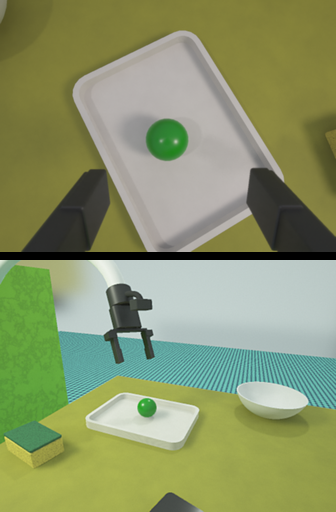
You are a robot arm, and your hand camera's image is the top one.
The ball — how far ahead of the fingertips along the approach axis? I need it in inches. Write numbers in words.

four inches

is it lined up with the ball within 1.1 inches or not
Yes or no?

yes

